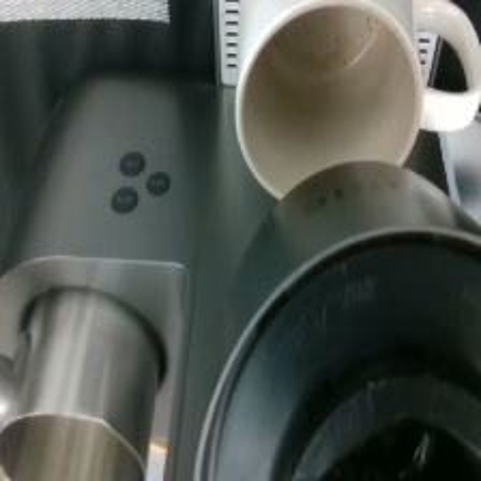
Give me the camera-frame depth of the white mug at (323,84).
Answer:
35.0 centimetres
